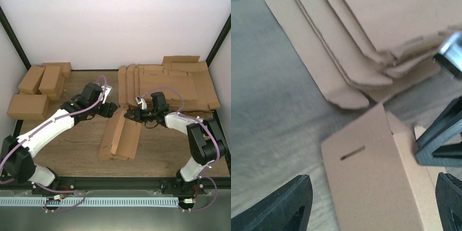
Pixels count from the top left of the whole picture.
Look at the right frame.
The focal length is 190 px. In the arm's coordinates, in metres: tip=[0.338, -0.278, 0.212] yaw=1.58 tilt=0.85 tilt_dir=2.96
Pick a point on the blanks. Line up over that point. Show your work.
Blanks: at (376, 42)
Spot straight below the gripper: (349, 191)
Gap right in the picture ≈ 0.043 m
Gap up in the picture ≈ 0.270 m
Picture right, in the arm's axes = (cos(yaw), sin(yaw)) = (cos(1.58), sin(1.58)) = (-0.009, 1.000)
Picture up, in the arm's axes = (-sin(yaw), cos(yaw)) = (-1.000, -0.009)
Move = gap right * picture right + gap up * picture up = 0.043 * (-0.009, 1.000) + 0.270 * (-1.000, -0.009) = (-0.270, 0.041) m
Goal = tip + move = (0.338, -0.278) + (-0.270, 0.041) = (0.068, -0.237) m
Distance to move = sqrt((-0.270)^2 + 0.041^2) = 0.273 m
Lined up before moving (within 0.02 m)? 0.273 >= 0.02, so no
